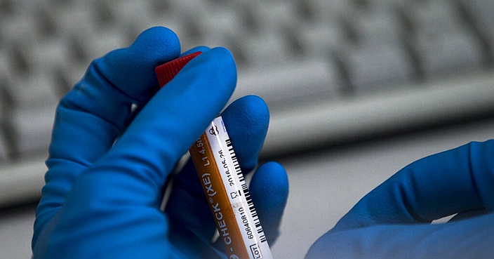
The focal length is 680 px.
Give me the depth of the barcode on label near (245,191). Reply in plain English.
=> I'd estimate 20cm.
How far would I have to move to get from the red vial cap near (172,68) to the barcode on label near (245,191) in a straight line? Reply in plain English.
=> About 4cm.
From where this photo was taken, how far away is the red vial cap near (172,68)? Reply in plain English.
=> Estimated at 20cm.
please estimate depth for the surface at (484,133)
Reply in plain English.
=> Around 30cm.
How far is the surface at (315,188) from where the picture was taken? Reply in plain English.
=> Depth: 29cm.
